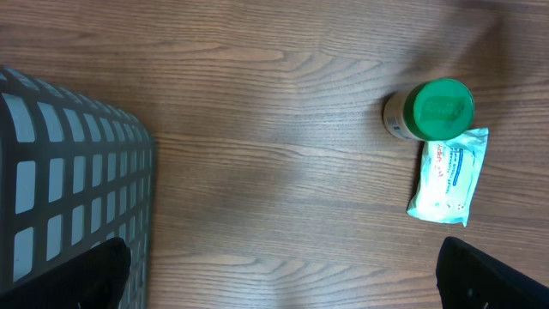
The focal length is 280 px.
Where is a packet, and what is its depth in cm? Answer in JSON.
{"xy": [452, 157], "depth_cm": 35.4}
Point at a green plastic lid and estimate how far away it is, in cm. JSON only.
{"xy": [439, 104], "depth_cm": 29.3}
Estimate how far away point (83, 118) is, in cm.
20.4
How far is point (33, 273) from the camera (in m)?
0.157
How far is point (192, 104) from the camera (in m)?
0.376
